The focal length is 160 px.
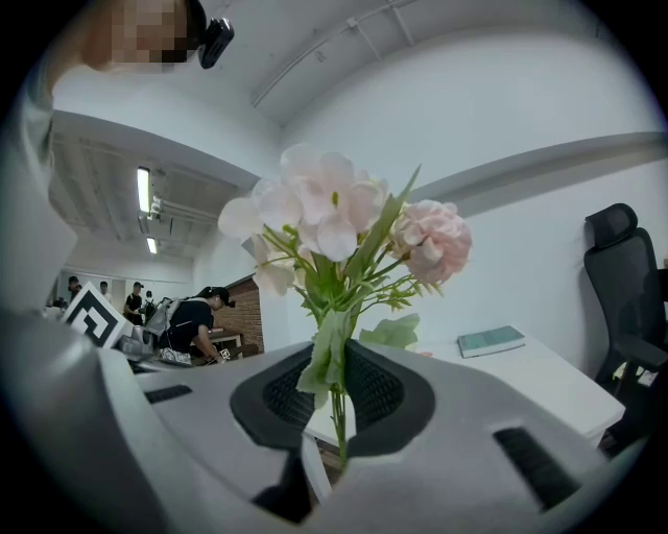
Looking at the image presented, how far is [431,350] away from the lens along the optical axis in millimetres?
590

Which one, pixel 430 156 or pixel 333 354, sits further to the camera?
pixel 430 156

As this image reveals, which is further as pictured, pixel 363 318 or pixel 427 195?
pixel 363 318

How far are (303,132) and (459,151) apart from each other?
1390 mm

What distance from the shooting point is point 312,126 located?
119.4cm

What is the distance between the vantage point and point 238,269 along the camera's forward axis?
1812 millimetres

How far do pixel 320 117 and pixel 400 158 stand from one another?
3.429 feet

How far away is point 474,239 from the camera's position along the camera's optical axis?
0.590 meters

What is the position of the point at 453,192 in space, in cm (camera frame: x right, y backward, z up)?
(60.9, -65.7, 36.2)

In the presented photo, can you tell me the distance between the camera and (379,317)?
0.831 metres

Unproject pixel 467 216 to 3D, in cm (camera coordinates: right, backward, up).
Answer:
(64.1, -61.6, 22.5)

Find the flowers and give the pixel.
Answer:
(335, 214)

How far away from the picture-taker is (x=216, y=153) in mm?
928

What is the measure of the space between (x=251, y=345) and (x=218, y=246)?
6.863 ft

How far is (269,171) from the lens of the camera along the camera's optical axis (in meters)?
1.314

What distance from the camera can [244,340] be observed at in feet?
5.958

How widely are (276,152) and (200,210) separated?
2.597m
